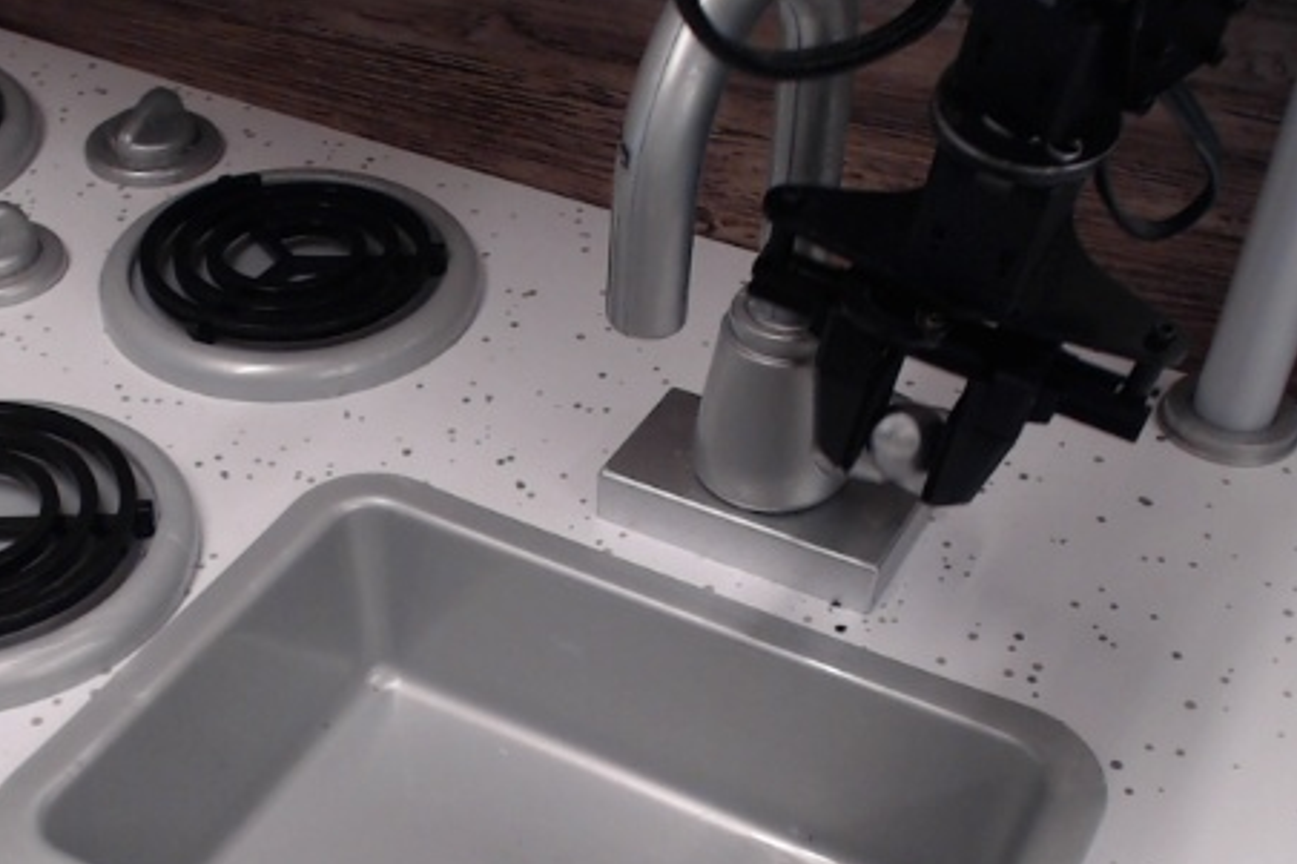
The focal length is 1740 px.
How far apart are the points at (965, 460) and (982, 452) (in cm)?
0.6
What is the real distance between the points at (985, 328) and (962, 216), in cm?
4.4
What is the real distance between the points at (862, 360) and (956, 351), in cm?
2.2
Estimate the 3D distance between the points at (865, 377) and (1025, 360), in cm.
3.9
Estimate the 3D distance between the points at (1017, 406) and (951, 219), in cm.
5.0
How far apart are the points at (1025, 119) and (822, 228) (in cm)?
6.4
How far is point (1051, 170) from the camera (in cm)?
35.9
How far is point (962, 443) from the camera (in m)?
0.428
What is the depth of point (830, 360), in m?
0.429
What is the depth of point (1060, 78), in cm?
34.6
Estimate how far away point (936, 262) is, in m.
0.396
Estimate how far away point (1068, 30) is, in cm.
33.8
